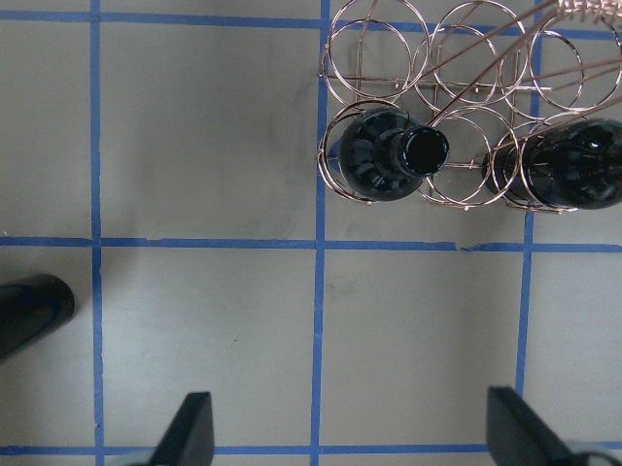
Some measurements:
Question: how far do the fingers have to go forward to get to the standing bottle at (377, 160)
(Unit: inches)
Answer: 5.9 inches.

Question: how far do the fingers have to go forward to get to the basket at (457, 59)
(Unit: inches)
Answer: 13.9 inches.

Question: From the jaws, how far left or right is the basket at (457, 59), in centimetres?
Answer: Right: 14.5 centimetres.

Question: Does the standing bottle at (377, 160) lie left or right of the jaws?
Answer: Right.

